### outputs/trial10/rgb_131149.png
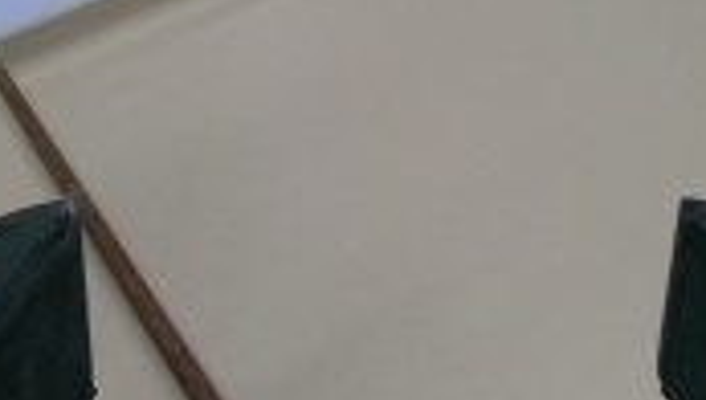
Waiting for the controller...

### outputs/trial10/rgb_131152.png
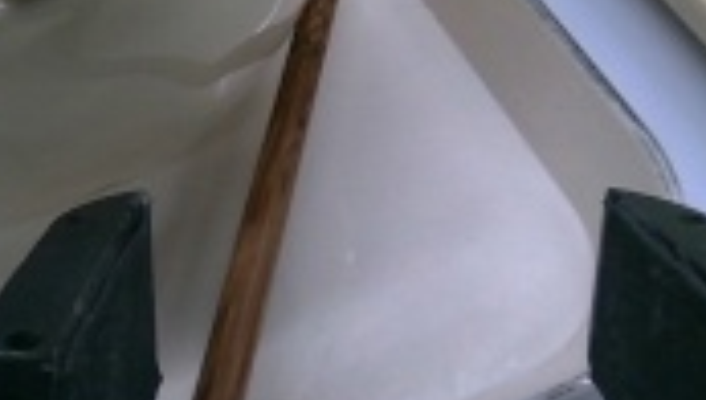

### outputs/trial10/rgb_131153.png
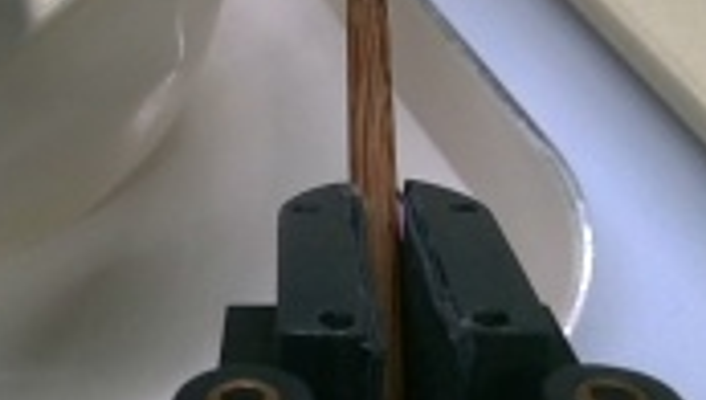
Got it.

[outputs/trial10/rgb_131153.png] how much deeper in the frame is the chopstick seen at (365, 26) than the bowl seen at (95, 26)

2.5 centimeters behind.

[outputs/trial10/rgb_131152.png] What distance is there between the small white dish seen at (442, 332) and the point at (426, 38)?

Somewhere around 5.8 centimeters.

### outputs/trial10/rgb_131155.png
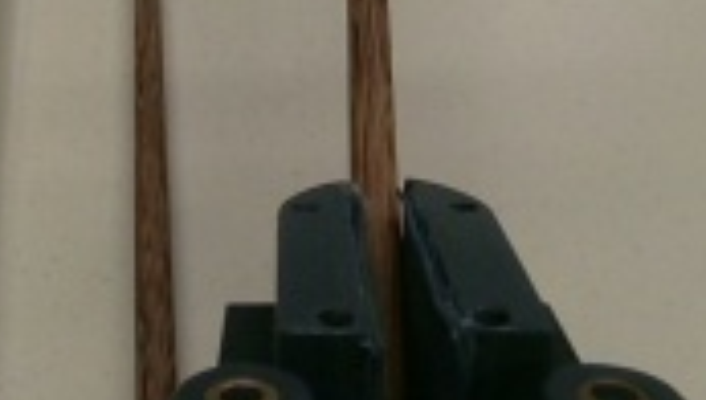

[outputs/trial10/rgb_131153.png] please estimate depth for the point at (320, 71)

Close to 16.7 centimeters.

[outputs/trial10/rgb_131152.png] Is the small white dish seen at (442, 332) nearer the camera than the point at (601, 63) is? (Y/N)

Y

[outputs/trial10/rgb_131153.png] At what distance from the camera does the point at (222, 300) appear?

Looks like 14.4 centimeters.

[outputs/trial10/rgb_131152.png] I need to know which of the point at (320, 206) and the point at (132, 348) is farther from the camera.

The point at (320, 206) is more distant.

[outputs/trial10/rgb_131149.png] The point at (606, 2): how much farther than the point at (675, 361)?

Close to 17.7 centimeters.

